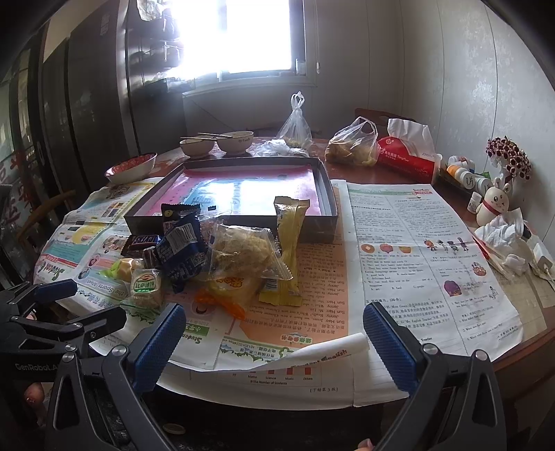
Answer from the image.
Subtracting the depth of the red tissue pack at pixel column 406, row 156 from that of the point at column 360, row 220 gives -13.5 centimetres.
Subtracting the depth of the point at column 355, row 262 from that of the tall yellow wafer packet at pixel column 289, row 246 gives -3.2 centimetres.
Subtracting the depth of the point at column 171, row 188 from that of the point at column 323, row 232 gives -12.9 centimetres.
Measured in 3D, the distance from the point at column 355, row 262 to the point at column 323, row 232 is 5.3 centimetres.
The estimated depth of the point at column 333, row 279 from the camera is 21.7 centimetres.
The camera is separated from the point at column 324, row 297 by 20.0 centimetres.
